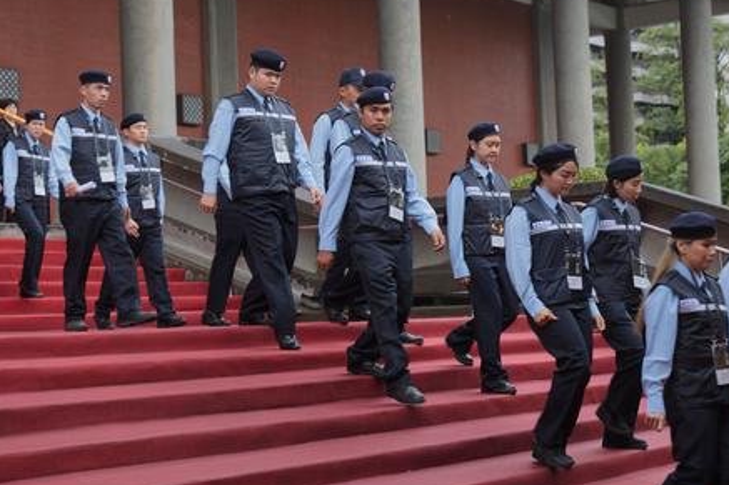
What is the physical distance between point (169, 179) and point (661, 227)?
17.0ft

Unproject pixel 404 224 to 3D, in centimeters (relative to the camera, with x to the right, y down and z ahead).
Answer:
(26, -12, 832)

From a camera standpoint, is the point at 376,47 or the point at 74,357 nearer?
the point at 74,357

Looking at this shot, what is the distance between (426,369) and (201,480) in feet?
10.4

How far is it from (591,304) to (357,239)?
4.95ft

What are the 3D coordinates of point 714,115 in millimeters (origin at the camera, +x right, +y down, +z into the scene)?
(7513, -2718, 27659)

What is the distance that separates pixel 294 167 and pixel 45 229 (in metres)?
3.51

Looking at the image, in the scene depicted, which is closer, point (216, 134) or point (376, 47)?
point (216, 134)

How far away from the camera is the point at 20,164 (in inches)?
454

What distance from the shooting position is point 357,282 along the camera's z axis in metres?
9.92

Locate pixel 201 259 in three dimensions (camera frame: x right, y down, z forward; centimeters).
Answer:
(-162, 17, 1295)

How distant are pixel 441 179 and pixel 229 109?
18.4 m

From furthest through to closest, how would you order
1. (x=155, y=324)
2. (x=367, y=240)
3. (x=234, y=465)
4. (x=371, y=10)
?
(x=371, y=10), (x=155, y=324), (x=367, y=240), (x=234, y=465)

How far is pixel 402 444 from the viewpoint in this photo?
7.35m

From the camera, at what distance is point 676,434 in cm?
613

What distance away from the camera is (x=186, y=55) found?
2104 cm

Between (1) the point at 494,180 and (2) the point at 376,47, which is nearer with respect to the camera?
(1) the point at 494,180

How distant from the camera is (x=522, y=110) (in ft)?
99.1

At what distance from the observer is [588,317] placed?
7.56 metres

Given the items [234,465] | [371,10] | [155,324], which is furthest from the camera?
[371,10]

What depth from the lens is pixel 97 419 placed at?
6.94m

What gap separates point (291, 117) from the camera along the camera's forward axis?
29.7 feet

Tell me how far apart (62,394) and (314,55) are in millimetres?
17042
